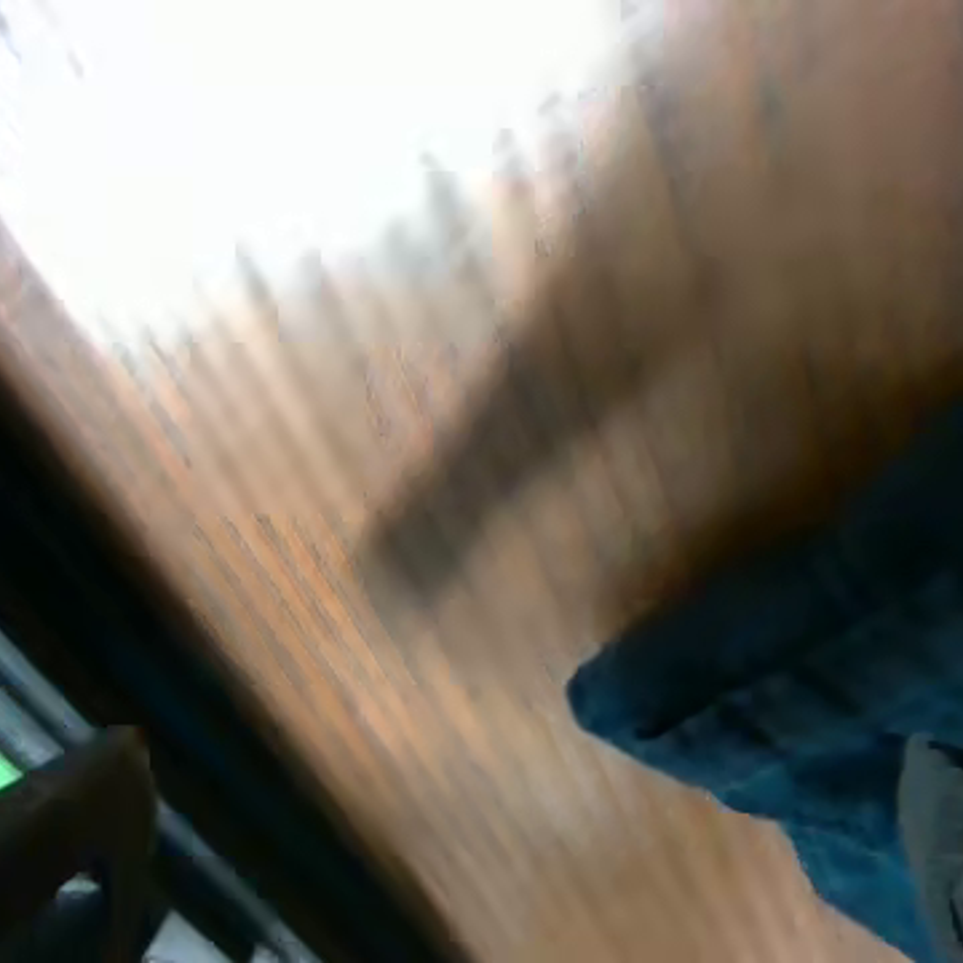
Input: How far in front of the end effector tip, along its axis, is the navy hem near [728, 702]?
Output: 0.6 centimeters in the pointing direction.
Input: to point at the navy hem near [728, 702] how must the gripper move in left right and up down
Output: 2.3 centimeters right and 0.8 centimeters up, then it's aligned.
